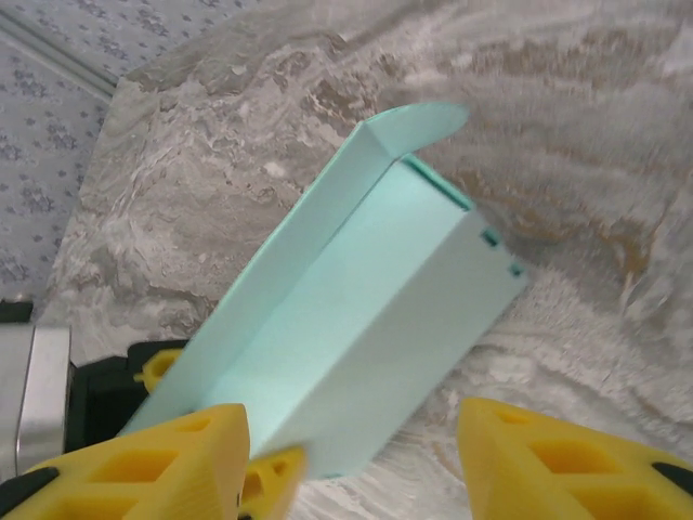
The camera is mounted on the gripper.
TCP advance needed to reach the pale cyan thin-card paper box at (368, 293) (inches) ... 2.6
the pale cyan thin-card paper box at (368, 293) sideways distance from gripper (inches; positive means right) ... +0.3
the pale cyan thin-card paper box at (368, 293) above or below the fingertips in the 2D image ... above
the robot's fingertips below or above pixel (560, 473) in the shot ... above
